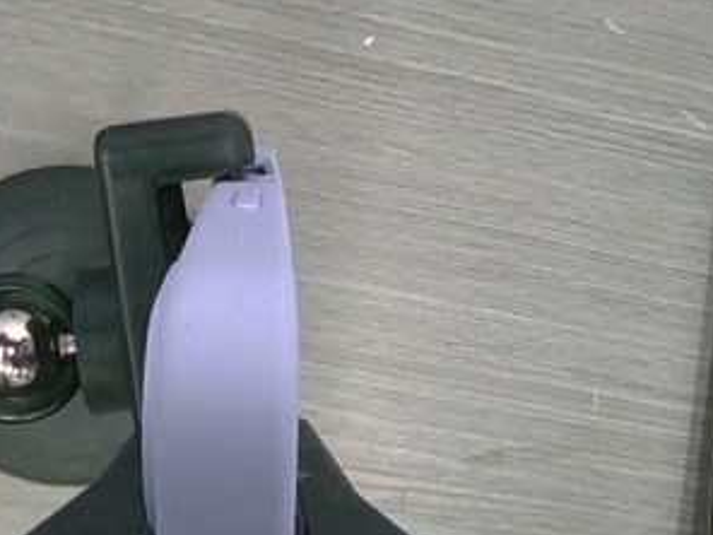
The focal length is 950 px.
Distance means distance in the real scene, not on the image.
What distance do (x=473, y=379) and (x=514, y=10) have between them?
139 millimetres

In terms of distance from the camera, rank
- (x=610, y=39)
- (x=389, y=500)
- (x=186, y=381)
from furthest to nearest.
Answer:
(x=610, y=39) > (x=389, y=500) > (x=186, y=381)

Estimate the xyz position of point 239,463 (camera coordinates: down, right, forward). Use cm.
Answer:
(1.7, -1.0, 8.1)

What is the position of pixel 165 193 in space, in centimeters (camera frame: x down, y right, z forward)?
(-1.1, -3.0, 14.6)

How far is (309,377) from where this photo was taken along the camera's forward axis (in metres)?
0.345

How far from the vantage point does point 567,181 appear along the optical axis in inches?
14.54

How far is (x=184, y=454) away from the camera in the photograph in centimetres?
8.0

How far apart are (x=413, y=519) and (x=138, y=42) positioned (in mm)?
202

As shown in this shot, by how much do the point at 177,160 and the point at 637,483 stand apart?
0.285m

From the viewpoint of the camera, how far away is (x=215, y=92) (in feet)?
1.118

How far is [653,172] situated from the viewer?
377mm

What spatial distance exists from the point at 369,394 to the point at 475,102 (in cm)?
11.5

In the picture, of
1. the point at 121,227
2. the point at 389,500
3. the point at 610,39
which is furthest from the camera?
the point at 610,39

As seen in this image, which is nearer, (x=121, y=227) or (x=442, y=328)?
(x=121, y=227)

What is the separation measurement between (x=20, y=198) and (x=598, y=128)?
8.48 inches

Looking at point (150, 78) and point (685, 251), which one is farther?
point (685, 251)

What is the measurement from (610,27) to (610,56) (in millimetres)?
11

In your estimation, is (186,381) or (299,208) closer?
(186,381)

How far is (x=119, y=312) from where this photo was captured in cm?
14.8

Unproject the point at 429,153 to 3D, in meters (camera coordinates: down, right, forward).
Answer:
(-0.042, 0.026, 0.358)

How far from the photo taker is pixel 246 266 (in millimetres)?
89

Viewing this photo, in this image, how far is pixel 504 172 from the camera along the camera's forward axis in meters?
0.364

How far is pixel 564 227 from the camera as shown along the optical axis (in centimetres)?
36.9
